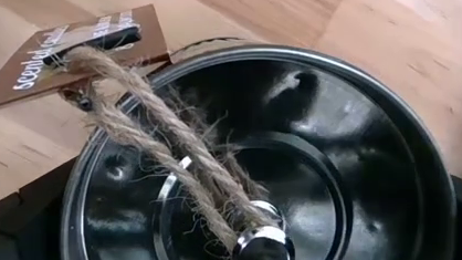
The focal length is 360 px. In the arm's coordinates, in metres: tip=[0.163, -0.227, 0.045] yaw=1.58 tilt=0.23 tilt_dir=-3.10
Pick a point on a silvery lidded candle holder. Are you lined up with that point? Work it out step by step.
Silvery lidded candle holder: at (292, 141)
Going straight down, the gripper lands at: (243, 160)
Error right in the picture ≈ 0.007 m
Error up in the picture ≈ 0.014 m
Picture right, in the arm's axes = (cos(yaw), sin(yaw)) = (cos(1.58), sin(1.58)) = (-0.009, 1.000)
Picture up, in the arm's axes = (-sin(yaw), cos(yaw)) = (-1.000, -0.009)
Move = error right · picture right + error up · picture up = 0.007 · (-0.009, 1.000) + 0.014 · (-1.000, -0.009) = (-0.014, 0.007) m
New position = tip + move = (0.163, -0.227) + (-0.014, 0.007) = (0.149, -0.220) m
Length of the move = √((-0.014)² + 0.007²) = 0.016 m
Lined up (within 0.02 m)? 0.016 < 0.02, so yes
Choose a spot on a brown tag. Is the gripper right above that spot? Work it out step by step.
Brown tag: at (50, 78)
Going straight down, the gripper lands at: (243, 160)
Error right in the picture ≈ -0.047 m
Error up in the picture ≈ 0.026 m
Picture right, in the arm's axes = (cos(yaw), sin(yaw)) = (cos(1.58), sin(1.58)) = (-0.009, 1.000)
Picture up, in the arm's axes = (-sin(yaw), cos(yaw)) = (-1.000, -0.009)
Move = error right · picture right + error up · picture up = -0.047 · (-0.009, 1.000) + 0.026 · (-1.000, -0.009) = (-0.026, -0.047) m
New position = tip + move = (0.163, -0.227) + (-0.026, -0.047) = (0.137, -0.274) m
Length of the move = √((-0.026)² + (-0.047)²) = 0.054 m
Lined up (within 0.02 m)? 0.054 ≥ 0.02, so no
